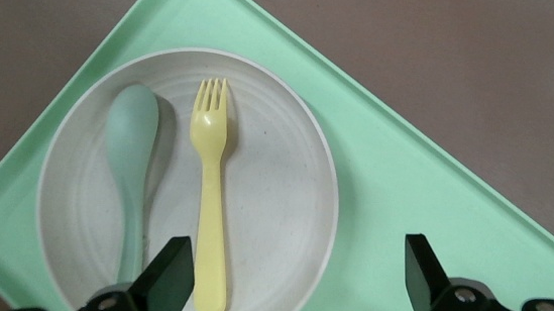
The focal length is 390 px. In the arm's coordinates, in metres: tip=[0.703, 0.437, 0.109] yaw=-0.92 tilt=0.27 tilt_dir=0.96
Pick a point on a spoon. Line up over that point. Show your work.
Spoon: at (133, 115)
Going straight down, the gripper lands at: (320, 215)
Offset right in the picture: about -0.114 m
Offset up in the picture: about 0.065 m
Picture right, in the arm's axes = (cos(yaw), sin(yaw)) = (cos(-0.92), sin(-0.92)) = (0.606, -0.796)
Picture up, in the arm's axes = (-sin(yaw), cos(yaw)) = (0.796, 0.606)
Move = offset right * picture right + offset up * picture up = -0.114 * (0.606, -0.796) + 0.065 * (0.796, 0.606) = (-0.017, 0.130) m
Target = tip + move = (0.703, 0.437) + (-0.017, 0.130) = (0.686, 0.567) m
Length of the move = sqrt((-0.017)^2 + 0.130^2) = 0.131 m
Already lined up (within 0.02 m)? 0.131 >= 0.02, so no
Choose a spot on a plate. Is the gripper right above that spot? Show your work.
Plate: at (279, 176)
Going straight down, the gripper lands at: (320, 215)
Offset right in the picture: about -0.028 m
Offset up in the picture: about 0.025 m
Picture right, in the arm's axes = (cos(yaw), sin(yaw)) = (cos(-0.92), sin(-0.92)) = (0.606, -0.796)
Picture up, in the arm's axes = (-sin(yaw), cos(yaw)) = (0.796, 0.606)
Move = offset right * picture right + offset up * picture up = -0.028 * (0.606, -0.796) + 0.025 * (0.796, 0.606) = (0.003, 0.037) m
Target = tip + move = (0.703, 0.437) + (0.003, 0.037) = (0.706, 0.474) m
Length of the move = sqrt(0.003^2 + 0.037^2) = 0.037 m
Lined up (within 0.02 m)? 0.037 >= 0.02, so no
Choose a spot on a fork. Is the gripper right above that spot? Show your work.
Fork: at (209, 108)
Going straight down, the gripper lands at: (320, 215)
Offset right in the picture: about -0.072 m
Offset up in the picture: about 0.072 m
Picture right, in the arm's axes = (cos(yaw), sin(yaw)) = (cos(-0.92), sin(-0.92)) = (0.606, -0.796)
Picture up, in the arm's axes = (-sin(yaw), cos(yaw)) = (0.796, 0.606)
Move = offset right * picture right + offset up * picture up = -0.072 * (0.606, -0.796) + 0.072 * (0.796, 0.606) = (0.014, 0.101) m
Target = tip + move = (0.703, 0.437) + (0.014, 0.101) = (0.717, 0.538) m
Length of the move = sqrt(0.014^2 + 0.101^2) = 0.102 m
Lined up (within 0.02 m)? 0.102 >= 0.02, so no
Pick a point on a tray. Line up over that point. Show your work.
Tray: at (402, 186)
Going straight down, the gripper lands at: (320, 215)
Offset right in the picture: about 0.055 m
Offset up in the picture: about 0.018 m
Picture right, in the arm's axes = (cos(yaw), sin(yaw)) = (cos(-0.92), sin(-0.92)) = (0.606, -0.796)
Picture up, in the arm's axes = (-sin(yaw), cos(yaw)) = (0.796, 0.606)
Move = offset right * picture right + offset up * picture up = 0.055 * (0.606, -0.796) + 0.018 * (0.796, 0.606) = (0.048, -0.033) m
Target = tip + move = (0.703, 0.437) + (0.048, -0.033) = (0.751, 0.404) m
Length of the move = sqrt(0.048^2 + (-0.033)^2) = 0.058 m
Already lined up (within 0.02 m)? 0.058 >= 0.02, so no
